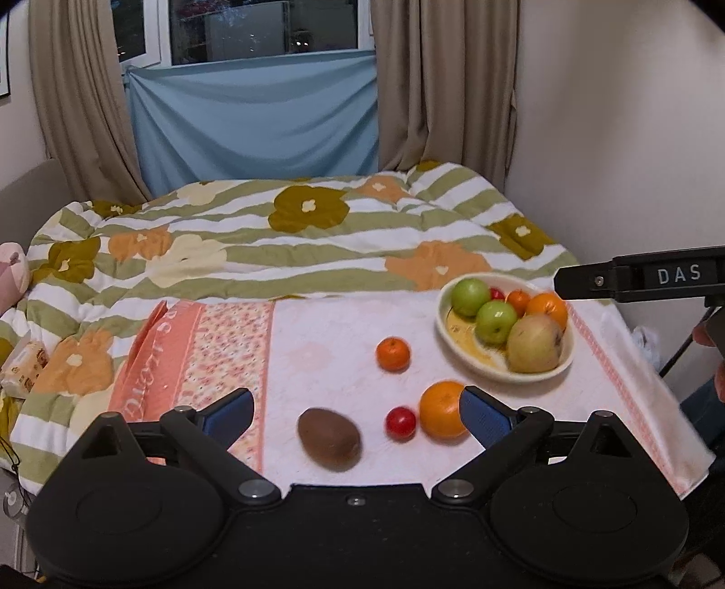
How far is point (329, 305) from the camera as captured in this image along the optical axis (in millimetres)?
469

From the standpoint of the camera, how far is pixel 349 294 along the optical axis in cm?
76.9

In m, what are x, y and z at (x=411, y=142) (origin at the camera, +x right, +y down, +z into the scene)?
(0.218, -0.683, 1.196)

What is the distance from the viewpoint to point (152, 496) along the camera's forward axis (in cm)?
5.2

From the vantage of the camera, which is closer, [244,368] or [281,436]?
[281,436]

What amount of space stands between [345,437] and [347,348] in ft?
0.462

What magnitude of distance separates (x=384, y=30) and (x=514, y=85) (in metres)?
0.633

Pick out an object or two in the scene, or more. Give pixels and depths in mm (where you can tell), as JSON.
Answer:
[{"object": "red cherry tomato", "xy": [401, 422], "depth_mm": 309}, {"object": "yellowish apple", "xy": [534, 344], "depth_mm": 327}, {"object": "tangerine", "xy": [393, 353], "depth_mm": 371}, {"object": "brown kiwi", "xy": [329, 438], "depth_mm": 284}, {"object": "pink towel", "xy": [317, 353], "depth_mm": 404}, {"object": "cream bowl", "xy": [453, 338]}]

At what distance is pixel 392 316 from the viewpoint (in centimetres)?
45.3

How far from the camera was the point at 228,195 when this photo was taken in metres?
1.111

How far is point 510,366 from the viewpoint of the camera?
1.239 ft

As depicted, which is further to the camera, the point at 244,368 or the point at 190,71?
the point at 190,71

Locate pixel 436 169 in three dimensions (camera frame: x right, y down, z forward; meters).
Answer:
(0.313, -0.566, 1.197)

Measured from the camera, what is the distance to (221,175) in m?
1.405

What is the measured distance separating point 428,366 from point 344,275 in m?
0.459

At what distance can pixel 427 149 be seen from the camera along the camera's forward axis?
121.3cm

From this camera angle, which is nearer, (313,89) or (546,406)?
(546,406)

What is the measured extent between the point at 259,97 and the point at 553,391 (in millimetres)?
1509
